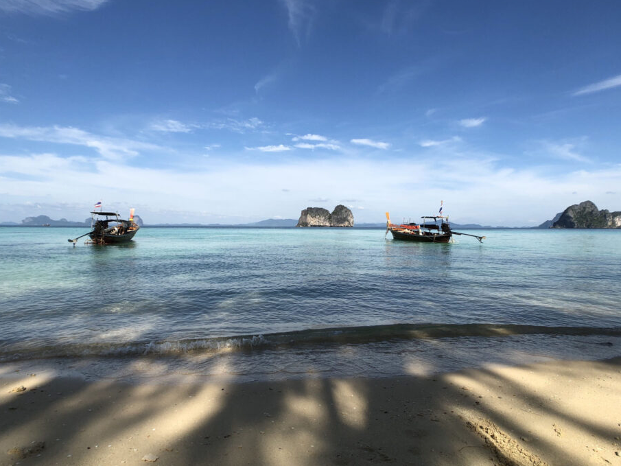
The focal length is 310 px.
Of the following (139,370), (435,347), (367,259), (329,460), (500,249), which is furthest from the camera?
(500,249)

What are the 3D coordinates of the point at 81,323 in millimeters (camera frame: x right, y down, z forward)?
(-7397, 2957, 9692)

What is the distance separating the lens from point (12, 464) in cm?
339

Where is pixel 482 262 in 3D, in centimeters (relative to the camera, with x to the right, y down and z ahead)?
(1595, 285, 2966)

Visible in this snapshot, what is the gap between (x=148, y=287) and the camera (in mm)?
15830

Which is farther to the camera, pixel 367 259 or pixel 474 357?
pixel 367 259

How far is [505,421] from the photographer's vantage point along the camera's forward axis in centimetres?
458

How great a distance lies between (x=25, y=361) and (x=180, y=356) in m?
3.41

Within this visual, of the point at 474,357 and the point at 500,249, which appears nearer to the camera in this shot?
the point at 474,357

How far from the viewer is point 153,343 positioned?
786cm

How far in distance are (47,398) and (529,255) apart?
42.5m

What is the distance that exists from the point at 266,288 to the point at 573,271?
2236cm

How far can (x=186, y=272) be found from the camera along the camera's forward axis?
2152 cm

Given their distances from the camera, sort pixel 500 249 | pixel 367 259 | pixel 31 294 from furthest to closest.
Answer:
pixel 500 249 → pixel 367 259 → pixel 31 294

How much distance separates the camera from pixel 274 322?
401 inches

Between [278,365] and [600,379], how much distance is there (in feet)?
20.6

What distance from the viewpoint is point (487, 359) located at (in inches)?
282

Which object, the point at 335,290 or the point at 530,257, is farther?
the point at 530,257

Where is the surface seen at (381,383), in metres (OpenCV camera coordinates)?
(1.30, 2.79, 5.76)

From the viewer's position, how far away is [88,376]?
595 centimetres

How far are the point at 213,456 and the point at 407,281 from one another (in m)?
16.5

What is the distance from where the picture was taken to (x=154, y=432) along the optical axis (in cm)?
407

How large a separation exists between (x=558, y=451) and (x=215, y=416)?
14.7 ft
